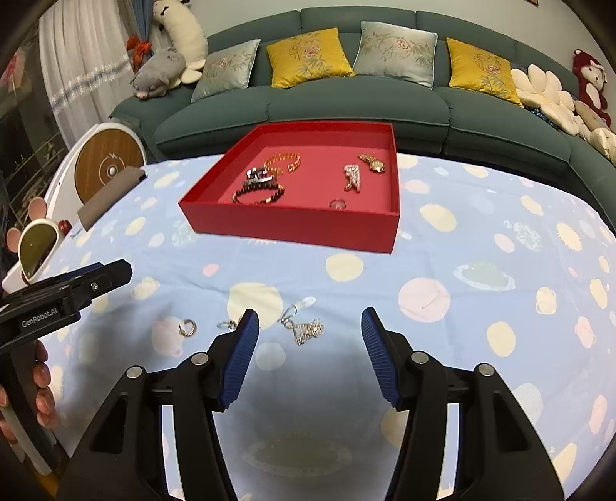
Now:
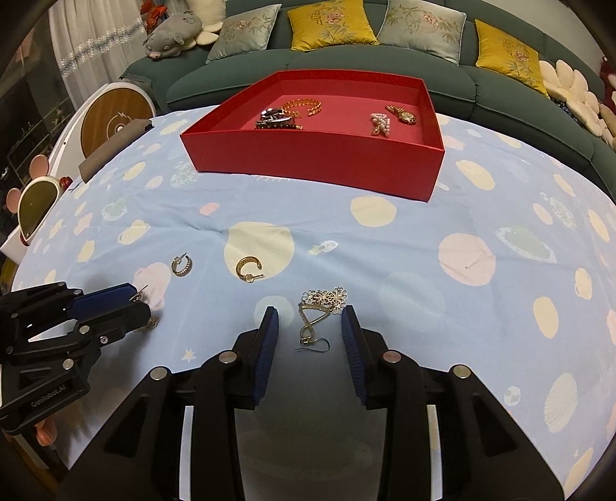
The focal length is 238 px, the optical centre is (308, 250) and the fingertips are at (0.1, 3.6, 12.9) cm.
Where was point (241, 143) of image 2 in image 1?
[231, 213]
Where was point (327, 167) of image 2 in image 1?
[305, 231]
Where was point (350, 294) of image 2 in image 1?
[325, 337]
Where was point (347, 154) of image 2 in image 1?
[319, 224]
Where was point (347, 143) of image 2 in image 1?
[317, 217]
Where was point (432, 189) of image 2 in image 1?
[393, 243]
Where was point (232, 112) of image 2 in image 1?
[220, 174]
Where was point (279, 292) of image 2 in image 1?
[272, 339]
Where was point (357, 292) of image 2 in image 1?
[330, 337]
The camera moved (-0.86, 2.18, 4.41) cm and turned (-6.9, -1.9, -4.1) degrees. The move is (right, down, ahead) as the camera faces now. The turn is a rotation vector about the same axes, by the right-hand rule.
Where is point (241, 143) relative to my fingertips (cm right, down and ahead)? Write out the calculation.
Same point in image 1: (231, 213)
Lens distortion: too large to triangulate
Depth ≈ 18.3 cm
Right of the camera ≈ -5.7 cm
Down from the camera ≈ -9.1 cm
Offset = (right, down, depth) - fingertips = (-5.7, -9.1, 18.3) - (0.1, 3.6, 12.9) = (-5.8, -12.7, 5.4) cm
If I closed now, would that point be between the fingertips? no
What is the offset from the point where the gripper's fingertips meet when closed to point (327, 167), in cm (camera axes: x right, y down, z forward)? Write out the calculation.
Same point in image 1: (305, 231)
Lens distortion: too large to triangulate
Depth ≈ 17.9 cm
Right of the camera ≈ 1.5 cm
Down from the camera ≈ -6.5 cm
Offset = (right, down, depth) - fingertips = (1.5, -6.5, 17.9) - (0.1, 3.6, 12.9) = (1.4, -10.1, 5.0) cm
If I closed now, would that point be between the fingertips? no
